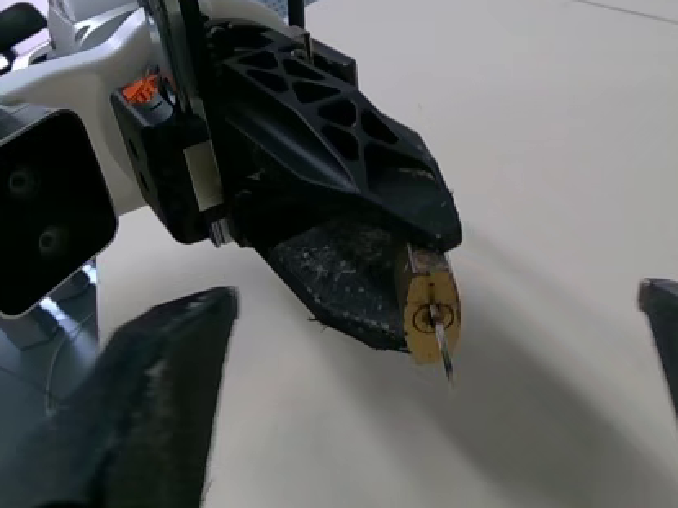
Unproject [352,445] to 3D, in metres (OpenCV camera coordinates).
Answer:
(0.005, 0.068, 0.229)

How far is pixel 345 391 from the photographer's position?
0.25 metres

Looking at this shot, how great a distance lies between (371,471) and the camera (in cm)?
21.7

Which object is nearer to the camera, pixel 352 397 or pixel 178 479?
pixel 178 479

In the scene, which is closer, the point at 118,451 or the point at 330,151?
the point at 118,451

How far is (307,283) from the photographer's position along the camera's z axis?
150 millimetres

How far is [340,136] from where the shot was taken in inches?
4.81

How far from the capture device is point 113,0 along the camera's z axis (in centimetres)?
19.1

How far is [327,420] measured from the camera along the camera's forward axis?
0.791ft

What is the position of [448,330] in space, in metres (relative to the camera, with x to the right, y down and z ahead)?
(0.021, 0.014, 0.119)

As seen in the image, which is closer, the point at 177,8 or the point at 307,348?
the point at 177,8

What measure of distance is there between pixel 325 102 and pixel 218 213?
0.178 feet

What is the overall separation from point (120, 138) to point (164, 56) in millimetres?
38

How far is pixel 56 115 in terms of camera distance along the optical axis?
0.491 feet

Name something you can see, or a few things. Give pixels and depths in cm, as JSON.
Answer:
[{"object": "padlock", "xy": [430, 312], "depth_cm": 11.8}, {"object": "key", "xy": [446, 360], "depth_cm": 11.9}]

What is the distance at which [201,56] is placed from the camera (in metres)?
0.14

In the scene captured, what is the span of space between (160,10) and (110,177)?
58mm
